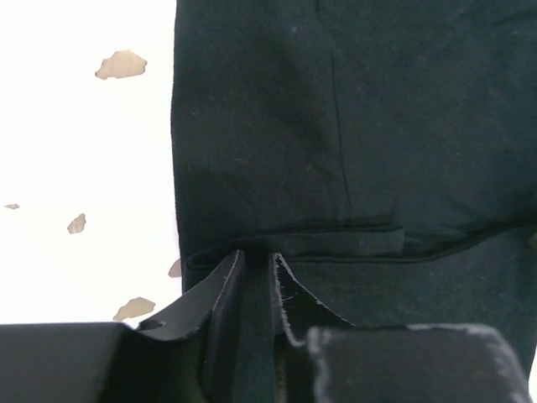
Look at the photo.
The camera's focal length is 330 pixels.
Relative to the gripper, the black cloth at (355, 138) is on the right.
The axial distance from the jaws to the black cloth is 49 millimetres.
